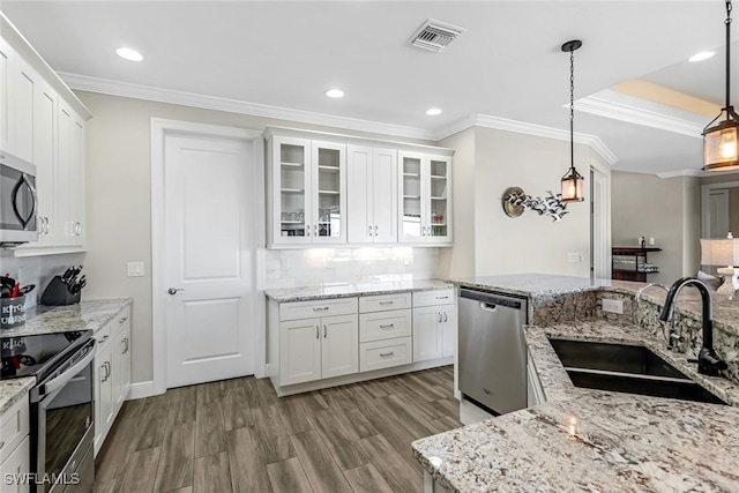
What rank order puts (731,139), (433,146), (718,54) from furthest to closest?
(433,146) > (718,54) > (731,139)

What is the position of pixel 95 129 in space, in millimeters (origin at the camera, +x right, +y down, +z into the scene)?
(-2269, -965, 3053)

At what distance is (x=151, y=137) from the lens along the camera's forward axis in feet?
10.6

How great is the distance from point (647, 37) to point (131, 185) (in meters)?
4.04

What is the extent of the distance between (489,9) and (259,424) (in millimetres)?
3166

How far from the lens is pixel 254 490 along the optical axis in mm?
2047

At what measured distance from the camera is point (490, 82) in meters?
3.12

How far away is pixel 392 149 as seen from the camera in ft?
13.3

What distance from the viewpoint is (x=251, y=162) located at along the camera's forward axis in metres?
3.68

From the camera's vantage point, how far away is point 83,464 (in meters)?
1.83

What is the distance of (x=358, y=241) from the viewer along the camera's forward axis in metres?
3.89

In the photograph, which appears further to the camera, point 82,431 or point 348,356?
point 348,356

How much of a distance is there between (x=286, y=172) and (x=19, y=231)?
2.16 meters

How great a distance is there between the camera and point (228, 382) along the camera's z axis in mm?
3543

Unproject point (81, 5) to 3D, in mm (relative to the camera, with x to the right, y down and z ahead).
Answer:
(-1621, -1358, 2076)

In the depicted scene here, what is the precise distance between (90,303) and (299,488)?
2180 millimetres

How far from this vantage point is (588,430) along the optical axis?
0.95 meters

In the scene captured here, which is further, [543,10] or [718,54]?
[718,54]

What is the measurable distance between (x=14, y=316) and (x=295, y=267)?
2.17m

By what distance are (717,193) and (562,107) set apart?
17.9 feet

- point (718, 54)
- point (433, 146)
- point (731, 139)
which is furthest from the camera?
point (433, 146)

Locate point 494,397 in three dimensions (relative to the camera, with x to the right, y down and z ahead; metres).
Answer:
(0.84, 1.01, 2.47)

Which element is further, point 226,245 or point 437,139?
point 437,139
